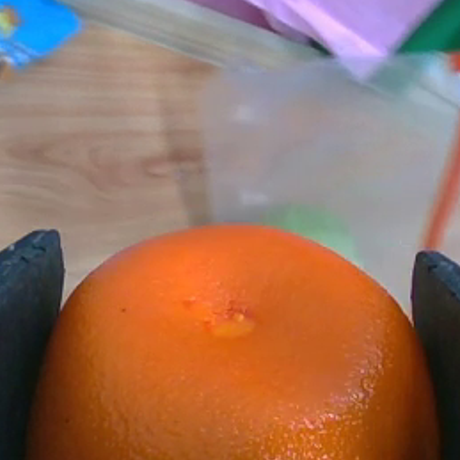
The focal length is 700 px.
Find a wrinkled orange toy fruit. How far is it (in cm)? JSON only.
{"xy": [233, 427], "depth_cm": 9.4}
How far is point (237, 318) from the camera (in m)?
0.11
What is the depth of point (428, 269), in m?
0.13
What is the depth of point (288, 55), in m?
0.58
